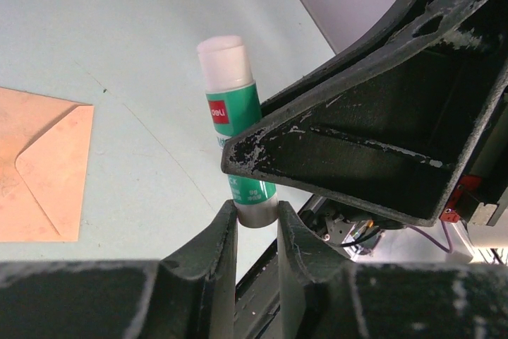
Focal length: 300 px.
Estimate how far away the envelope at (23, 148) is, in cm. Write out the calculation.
Actual size ~ 16.0 cm
Endpoints: (12, 241), (30, 94)
Size in pixels = sqrt((30 - 12)**2 + (241 - 94)**2) = 148 px
Distance from the camera = focal length * actual size / size in pixels = 300 * 16.0 / 148 = 32.4 cm
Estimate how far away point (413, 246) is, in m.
0.640
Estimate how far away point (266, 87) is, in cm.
52.3
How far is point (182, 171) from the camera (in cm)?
41.1
